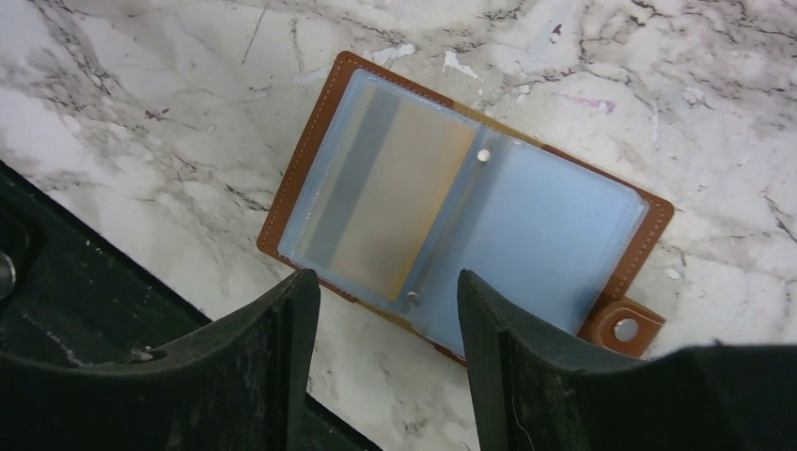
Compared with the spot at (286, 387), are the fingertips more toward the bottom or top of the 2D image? top
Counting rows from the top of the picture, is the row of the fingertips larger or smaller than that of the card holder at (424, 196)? larger
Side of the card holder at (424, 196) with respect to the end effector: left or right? right
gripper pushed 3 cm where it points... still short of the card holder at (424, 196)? yes
